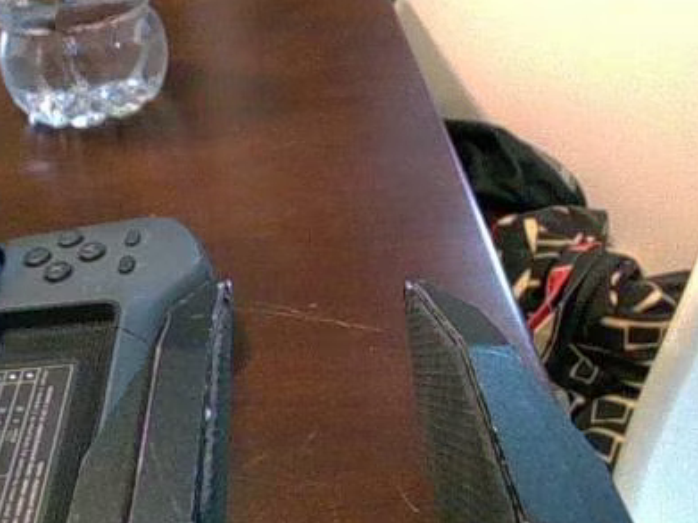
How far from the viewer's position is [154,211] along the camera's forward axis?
28.4 centimetres

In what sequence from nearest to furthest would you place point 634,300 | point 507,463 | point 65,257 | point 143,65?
point 507,463 → point 65,257 → point 143,65 → point 634,300

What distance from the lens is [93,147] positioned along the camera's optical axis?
32.5 centimetres

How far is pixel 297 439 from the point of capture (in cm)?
20.0

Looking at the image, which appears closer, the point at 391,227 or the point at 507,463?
the point at 507,463

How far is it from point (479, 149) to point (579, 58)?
0.326 feet

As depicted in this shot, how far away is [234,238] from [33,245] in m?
0.079

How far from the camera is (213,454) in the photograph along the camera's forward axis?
0.074 metres

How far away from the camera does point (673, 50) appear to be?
18.85 inches

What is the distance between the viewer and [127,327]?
18.4 centimetres

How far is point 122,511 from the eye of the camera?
0.067m

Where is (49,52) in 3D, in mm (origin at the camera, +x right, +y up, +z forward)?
(-134, 93, 307)

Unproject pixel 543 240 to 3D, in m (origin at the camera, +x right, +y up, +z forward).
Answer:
(0.131, 0.015, 0.520)

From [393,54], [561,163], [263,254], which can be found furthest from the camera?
[561,163]

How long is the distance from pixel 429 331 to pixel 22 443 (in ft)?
0.360

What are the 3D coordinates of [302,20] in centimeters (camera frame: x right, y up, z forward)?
(-2.9, 14.7, 43.4)

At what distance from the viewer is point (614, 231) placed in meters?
0.556

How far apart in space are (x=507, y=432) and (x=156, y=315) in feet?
0.435

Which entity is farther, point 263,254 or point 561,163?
point 561,163

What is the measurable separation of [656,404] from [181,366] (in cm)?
36.4

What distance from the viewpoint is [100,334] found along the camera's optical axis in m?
0.186

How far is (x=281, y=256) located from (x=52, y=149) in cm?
14.1
